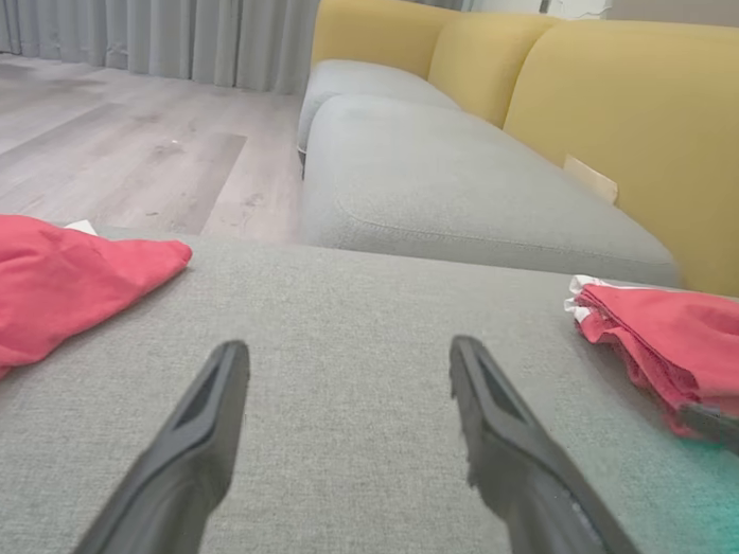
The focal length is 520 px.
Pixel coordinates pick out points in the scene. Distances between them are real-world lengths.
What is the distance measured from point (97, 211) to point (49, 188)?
23.3cm

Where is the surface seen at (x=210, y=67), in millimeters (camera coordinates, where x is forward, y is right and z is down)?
(3623, -1105, -1457)

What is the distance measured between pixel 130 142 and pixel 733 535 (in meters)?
2.212

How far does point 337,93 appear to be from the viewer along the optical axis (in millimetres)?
1746

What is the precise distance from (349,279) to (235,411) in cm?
34.9

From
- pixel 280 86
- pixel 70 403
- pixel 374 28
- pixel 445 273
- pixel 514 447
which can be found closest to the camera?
pixel 514 447

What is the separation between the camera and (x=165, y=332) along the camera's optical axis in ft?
1.062

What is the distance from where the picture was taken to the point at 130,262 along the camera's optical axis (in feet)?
1.166

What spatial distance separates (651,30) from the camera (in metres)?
1.152

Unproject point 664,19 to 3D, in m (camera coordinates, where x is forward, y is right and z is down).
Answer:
(1.524, 0.837, -0.733)

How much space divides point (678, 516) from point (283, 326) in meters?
0.253

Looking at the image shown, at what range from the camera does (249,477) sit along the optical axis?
23.9 cm

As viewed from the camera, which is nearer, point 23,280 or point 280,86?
point 23,280

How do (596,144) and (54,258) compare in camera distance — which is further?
(596,144)

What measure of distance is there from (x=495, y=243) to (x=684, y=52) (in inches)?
23.39

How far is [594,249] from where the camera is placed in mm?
767

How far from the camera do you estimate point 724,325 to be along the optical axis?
0.361 m

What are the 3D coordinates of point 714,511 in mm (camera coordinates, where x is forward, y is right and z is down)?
(271, 185, 125)

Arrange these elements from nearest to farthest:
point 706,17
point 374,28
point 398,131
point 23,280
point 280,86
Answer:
point 23,280, point 398,131, point 706,17, point 374,28, point 280,86

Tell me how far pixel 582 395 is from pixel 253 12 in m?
3.802

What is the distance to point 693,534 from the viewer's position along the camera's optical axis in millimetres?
256

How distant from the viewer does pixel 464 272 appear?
49.6cm
